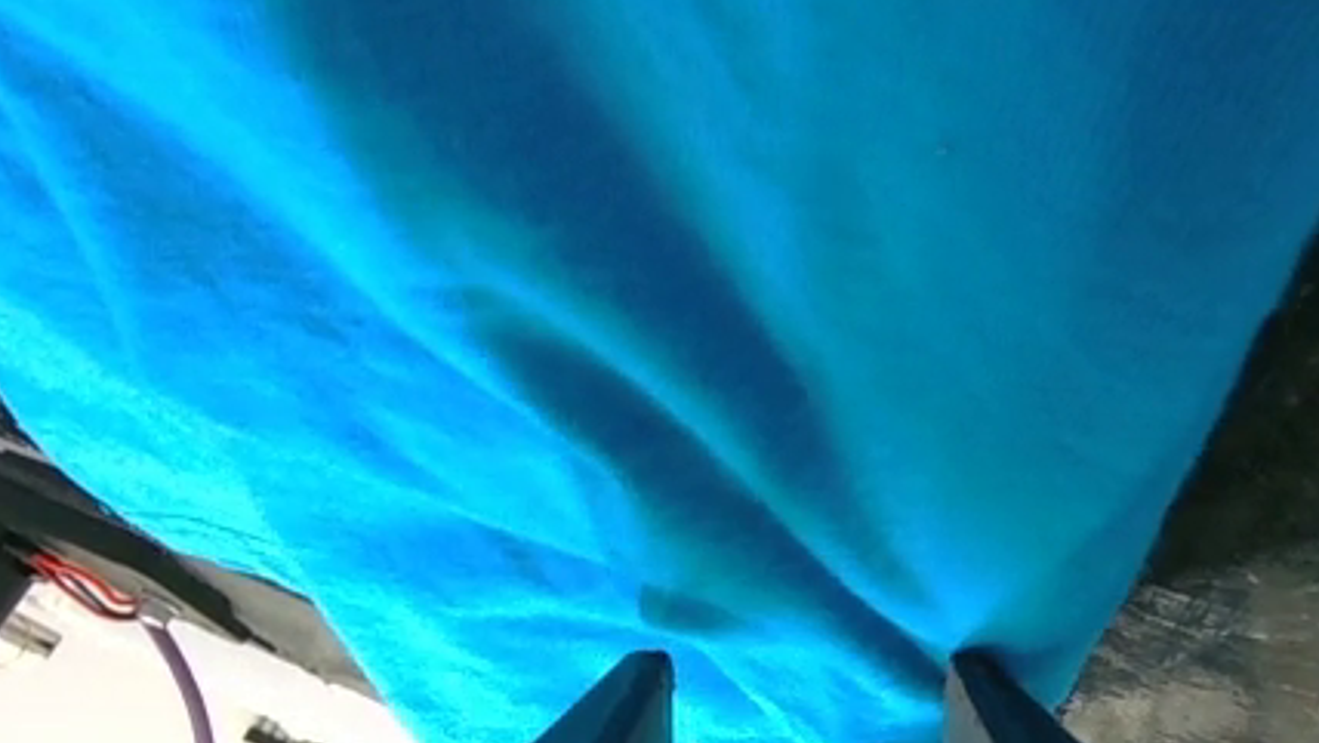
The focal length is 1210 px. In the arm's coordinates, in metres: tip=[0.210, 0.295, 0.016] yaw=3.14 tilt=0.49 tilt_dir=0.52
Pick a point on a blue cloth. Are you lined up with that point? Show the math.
Blue cloth: at (565, 214)
Spot straight below the gripper: (805, 676)
Offset right in the picture ≈ -0.017 m
Offset up in the picture ≈ 0.077 m
Picture right, in the arm's axes = (cos(yaw), sin(yaw)) = (cos(3.14), sin(3.14)) = (-1.000, 0.002)
Picture up, in the arm's axes = (-sin(yaw), cos(yaw)) = (-0.002, -1.000)
Move = offset right × picture right + offset up × picture up = -0.017 × (-1.000, 0.002) + 0.077 × (-0.002, -1.000) = (0.017, -0.077) m
New position = tip + move = (0.210, 0.295) + (0.017, -0.077) = (0.227, 0.218) m
Length of the move = √(0.017² + (-0.077)²) = 0.079 m
Lined up (within 0.02 m)? 0.079 ≥ 0.02, so no
